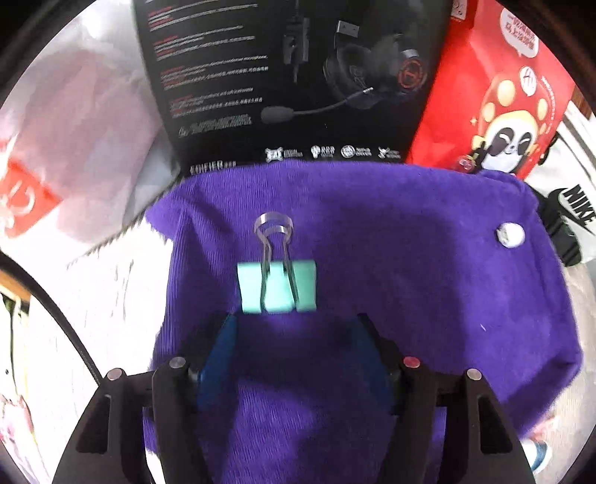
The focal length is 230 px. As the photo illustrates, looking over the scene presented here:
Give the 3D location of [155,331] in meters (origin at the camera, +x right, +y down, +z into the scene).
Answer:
(-0.085, 0.045, 0.117)

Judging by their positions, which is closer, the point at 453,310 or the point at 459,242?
the point at 453,310

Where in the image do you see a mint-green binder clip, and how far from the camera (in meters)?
(278,287), 0.112 meters

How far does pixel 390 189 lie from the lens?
0.143 m

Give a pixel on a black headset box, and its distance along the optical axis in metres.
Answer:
[291, 75], 0.111 metres

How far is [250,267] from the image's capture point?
0.110 m

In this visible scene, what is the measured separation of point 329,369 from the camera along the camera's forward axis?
106 millimetres

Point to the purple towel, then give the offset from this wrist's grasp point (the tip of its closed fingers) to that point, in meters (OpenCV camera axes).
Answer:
[391, 260], offset (0.062, -0.033, 0.007)

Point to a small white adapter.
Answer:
(510, 235)

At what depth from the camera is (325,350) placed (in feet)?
0.365

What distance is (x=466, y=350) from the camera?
0.351ft

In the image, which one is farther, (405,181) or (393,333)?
(405,181)

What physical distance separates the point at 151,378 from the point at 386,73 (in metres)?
0.216

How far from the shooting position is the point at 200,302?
0.105 m

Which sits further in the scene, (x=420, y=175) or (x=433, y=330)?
(x=420, y=175)

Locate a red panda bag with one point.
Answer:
(503, 94)

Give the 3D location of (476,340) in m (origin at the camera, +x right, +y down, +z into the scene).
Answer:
(0.122, 0.055, 0.110)

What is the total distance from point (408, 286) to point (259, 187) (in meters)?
0.109

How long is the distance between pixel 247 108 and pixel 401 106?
11.7cm

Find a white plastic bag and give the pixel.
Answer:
(75, 129)

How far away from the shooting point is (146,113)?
0.114m

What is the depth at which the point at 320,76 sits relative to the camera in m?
0.113

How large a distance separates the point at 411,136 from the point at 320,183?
0.358 feet
